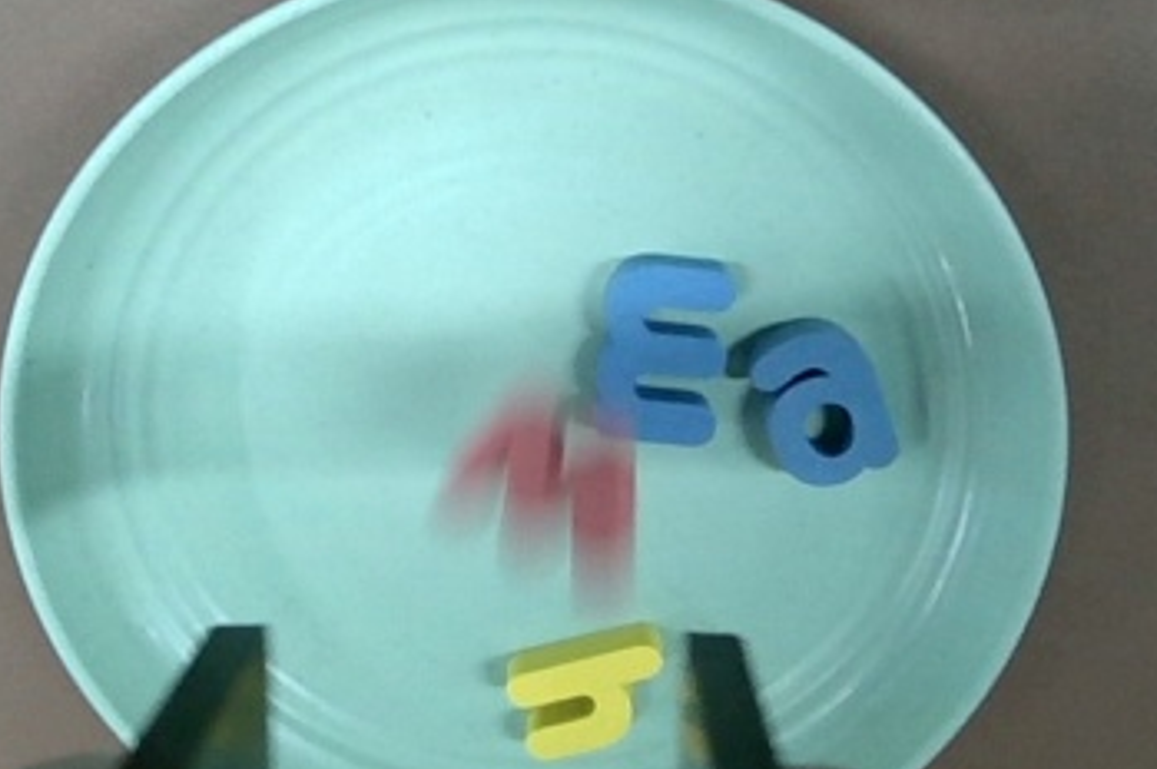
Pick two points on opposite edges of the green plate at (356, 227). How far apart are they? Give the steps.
True size ≈ 19.7 cm
Edge pixels: (68, 662), (988, 189)
Size in pixels = √((988 - 68)² + (662 - 189)²) = 1034 px
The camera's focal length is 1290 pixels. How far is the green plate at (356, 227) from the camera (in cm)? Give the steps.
Distance from the camera = focal length × true size / size in pixels = 1290 × 19.7 / 1034 = 24.6 cm
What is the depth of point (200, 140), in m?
0.234
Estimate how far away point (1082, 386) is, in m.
0.263
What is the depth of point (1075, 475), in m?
0.269
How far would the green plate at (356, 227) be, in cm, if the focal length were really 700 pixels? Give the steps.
Distance from the camera = focal length × true size / size in pixels = 700 × 19.7 / 1034 = 13.3 cm
